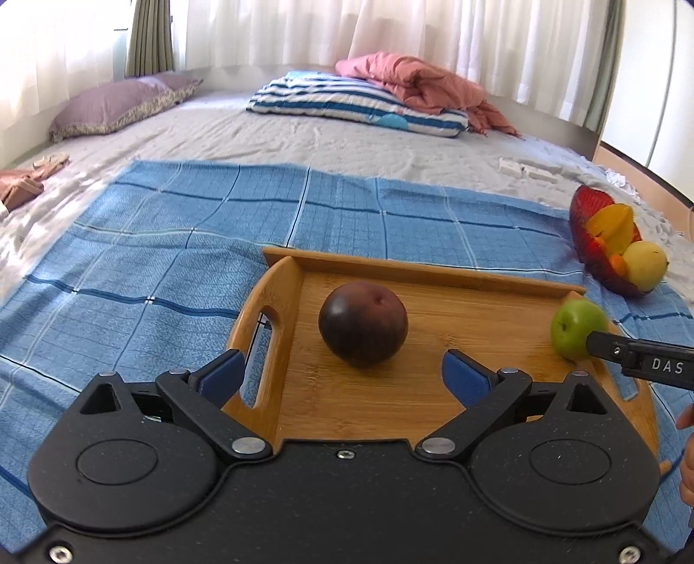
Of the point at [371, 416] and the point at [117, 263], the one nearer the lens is the point at [371, 416].
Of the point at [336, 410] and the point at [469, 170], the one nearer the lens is the point at [336, 410].
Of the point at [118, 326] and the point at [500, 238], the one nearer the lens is the point at [118, 326].
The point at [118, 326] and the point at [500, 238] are 48.0 cm apart.
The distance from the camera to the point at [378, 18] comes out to 113.5 cm.
